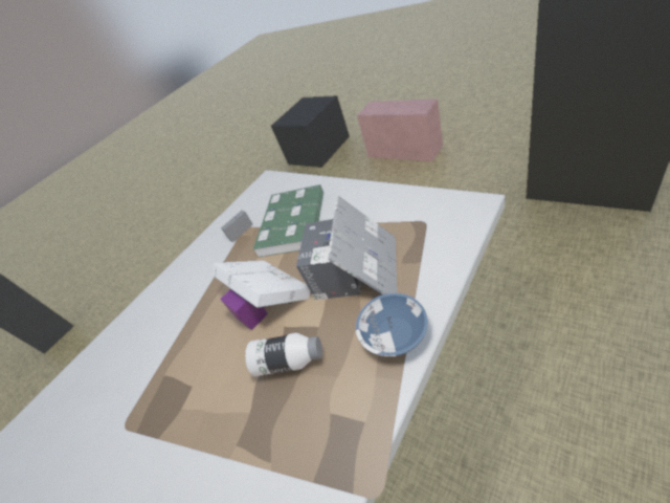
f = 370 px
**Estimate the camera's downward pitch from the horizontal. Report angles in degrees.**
roughly 42°

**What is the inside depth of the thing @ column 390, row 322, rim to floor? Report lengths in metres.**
roughly 0.026 metres

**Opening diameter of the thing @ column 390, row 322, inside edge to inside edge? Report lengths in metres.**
roughly 0.091 metres

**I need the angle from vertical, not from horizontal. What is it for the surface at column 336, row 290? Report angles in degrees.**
roughly 0°

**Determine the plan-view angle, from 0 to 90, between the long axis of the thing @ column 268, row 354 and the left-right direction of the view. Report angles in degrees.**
roughly 0°

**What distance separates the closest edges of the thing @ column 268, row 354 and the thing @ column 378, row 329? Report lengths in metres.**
roughly 0.055 metres

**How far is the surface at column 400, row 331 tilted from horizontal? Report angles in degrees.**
roughly 0°

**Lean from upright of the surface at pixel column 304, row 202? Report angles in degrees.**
roughly 90°

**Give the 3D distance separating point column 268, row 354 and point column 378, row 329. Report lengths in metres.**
roughly 0.160 metres

